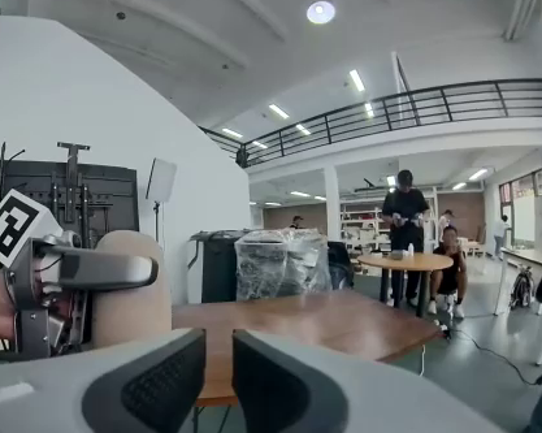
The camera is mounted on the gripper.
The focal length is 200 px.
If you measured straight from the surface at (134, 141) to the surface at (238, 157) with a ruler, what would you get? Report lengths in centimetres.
424.6 cm
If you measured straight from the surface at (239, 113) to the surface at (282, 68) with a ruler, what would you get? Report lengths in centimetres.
181.9 cm
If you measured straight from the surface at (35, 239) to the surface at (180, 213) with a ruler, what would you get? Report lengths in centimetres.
201.6 cm
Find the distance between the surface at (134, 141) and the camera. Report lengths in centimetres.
153.1 cm
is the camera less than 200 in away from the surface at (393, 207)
yes
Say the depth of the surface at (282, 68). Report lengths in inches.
176.9 in
